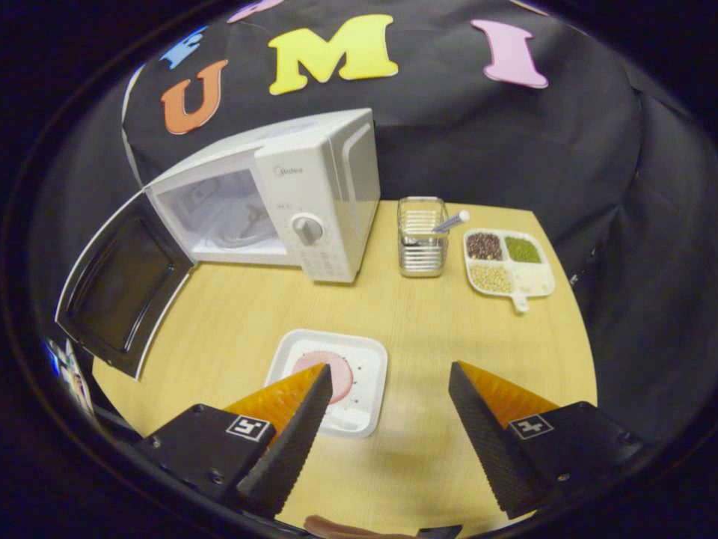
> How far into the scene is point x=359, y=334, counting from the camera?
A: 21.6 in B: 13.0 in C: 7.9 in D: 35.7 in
B: 13.0 in
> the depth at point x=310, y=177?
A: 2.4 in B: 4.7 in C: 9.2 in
C: 9.2 in
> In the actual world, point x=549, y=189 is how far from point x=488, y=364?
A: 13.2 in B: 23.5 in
B: 23.5 in
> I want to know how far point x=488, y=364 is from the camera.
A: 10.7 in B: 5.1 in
A: 10.7 in
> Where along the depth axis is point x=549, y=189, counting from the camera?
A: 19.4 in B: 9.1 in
A: 19.4 in
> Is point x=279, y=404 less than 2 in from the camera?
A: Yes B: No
B: No
